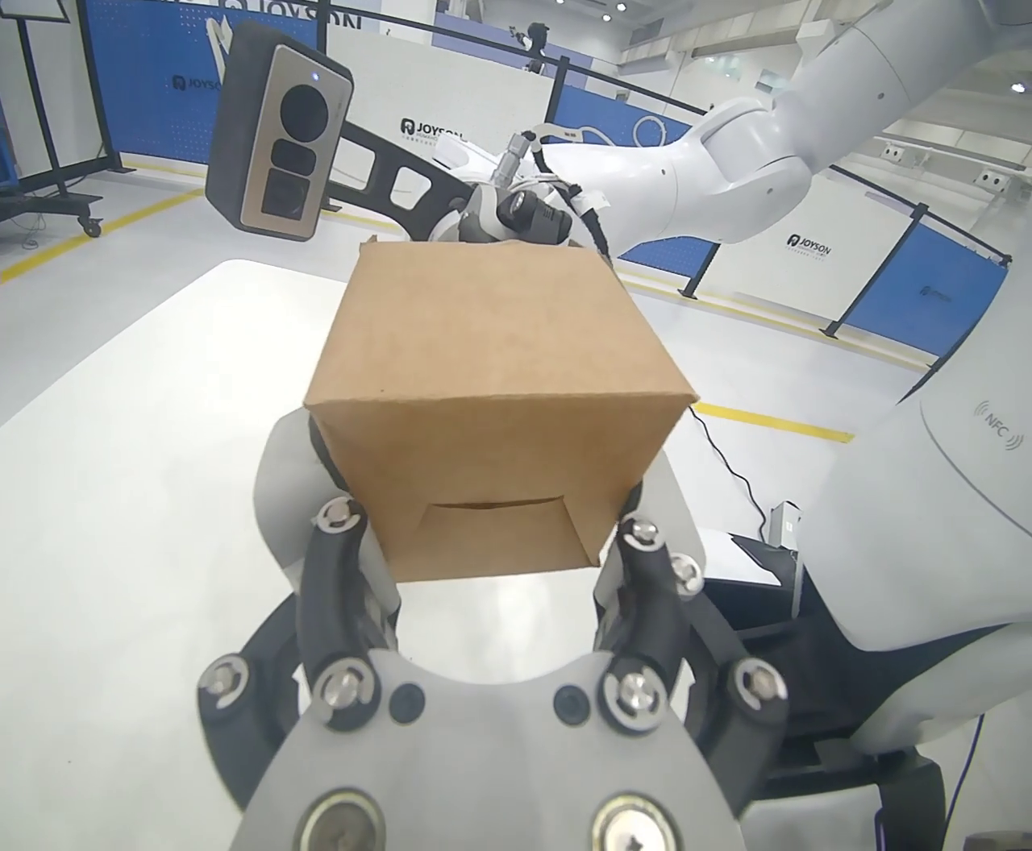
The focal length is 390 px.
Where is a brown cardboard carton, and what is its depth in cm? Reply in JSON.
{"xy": [492, 354], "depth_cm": 8.6}
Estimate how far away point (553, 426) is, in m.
0.084
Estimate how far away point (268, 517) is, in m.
0.089
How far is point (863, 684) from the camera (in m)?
0.429
